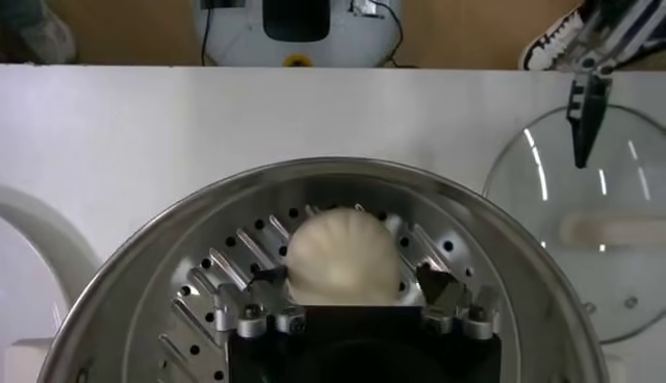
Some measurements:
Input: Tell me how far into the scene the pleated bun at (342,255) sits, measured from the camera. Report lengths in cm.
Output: It's roughly 23.4 cm from the lens.
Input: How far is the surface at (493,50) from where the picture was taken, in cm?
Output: The surface at (493,50) sits about 115.8 cm away.
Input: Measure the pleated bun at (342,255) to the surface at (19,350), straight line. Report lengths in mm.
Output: roughly 187 mm
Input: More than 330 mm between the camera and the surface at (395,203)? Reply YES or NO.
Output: NO
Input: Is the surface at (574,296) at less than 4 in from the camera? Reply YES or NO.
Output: NO
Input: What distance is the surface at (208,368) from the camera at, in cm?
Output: Its depth is about 23.1 cm.
